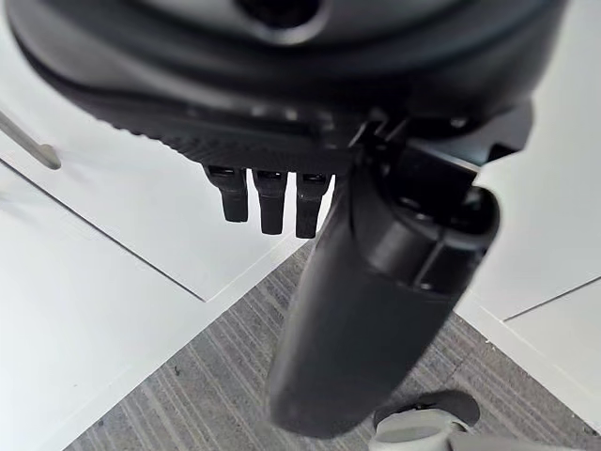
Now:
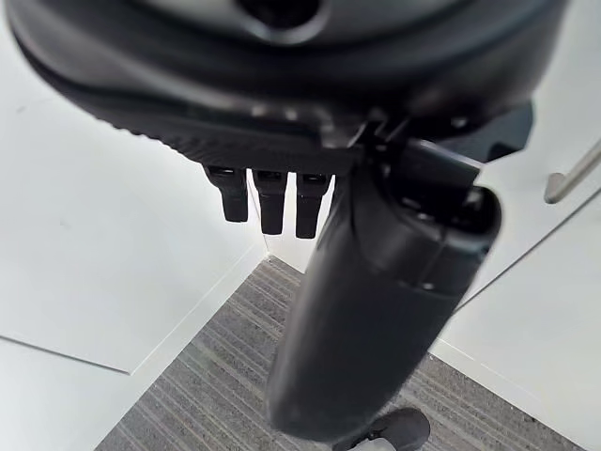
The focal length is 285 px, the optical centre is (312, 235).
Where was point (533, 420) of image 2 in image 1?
[594, 433]
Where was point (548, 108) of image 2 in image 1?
out of view
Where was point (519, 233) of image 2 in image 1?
out of view
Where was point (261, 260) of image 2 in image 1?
hidden
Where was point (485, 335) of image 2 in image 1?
[574, 336]
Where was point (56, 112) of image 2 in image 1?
hidden
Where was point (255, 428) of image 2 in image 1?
hidden
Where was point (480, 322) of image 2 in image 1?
[573, 320]
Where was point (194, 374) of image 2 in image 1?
[256, 314]
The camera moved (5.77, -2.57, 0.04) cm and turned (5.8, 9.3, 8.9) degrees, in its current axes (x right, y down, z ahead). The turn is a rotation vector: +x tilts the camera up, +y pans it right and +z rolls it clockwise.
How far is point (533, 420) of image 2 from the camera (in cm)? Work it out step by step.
Match in image 1: (594, 433)
Lens distortion: too large to triangulate
Depth by eye ≈ 59.1 cm
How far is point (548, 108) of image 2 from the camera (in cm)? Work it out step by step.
Match in image 1: out of view, so can't triangulate
Depth by eye ≈ 18.1 cm
